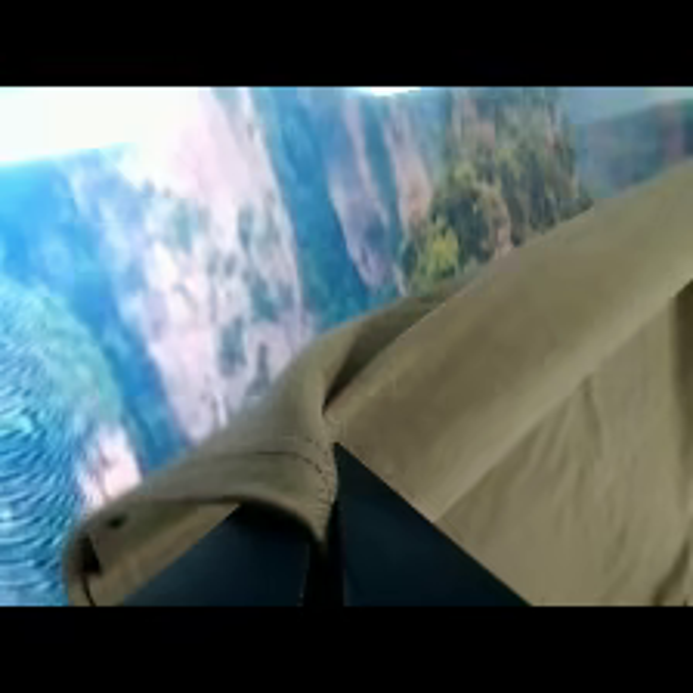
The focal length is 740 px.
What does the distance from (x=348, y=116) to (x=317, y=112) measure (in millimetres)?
19

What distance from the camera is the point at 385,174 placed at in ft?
1.12

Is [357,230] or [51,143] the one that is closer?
[51,143]

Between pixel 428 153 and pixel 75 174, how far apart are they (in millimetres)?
186

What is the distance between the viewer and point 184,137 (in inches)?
10.50

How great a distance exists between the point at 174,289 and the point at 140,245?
20 millimetres

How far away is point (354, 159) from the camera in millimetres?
327

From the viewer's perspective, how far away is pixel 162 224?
0.864 ft

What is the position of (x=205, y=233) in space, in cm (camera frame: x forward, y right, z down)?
(27.6, -4.3, -4.6)

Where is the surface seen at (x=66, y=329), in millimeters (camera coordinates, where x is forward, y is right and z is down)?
(243, -84, -10)

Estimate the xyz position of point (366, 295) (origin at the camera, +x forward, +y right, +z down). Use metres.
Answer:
(0.335, 0.020, -0.028)

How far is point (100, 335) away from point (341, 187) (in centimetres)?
12.9

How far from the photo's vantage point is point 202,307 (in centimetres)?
27.6

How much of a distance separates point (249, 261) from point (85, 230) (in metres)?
0.07

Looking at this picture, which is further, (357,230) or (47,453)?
(357,230)

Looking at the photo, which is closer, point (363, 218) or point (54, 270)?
point (54, 270)

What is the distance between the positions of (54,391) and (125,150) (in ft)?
0.28

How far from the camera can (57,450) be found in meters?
0.24

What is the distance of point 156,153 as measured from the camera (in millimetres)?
260

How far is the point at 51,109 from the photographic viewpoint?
0.772 ft

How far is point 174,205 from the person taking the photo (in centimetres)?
26.6
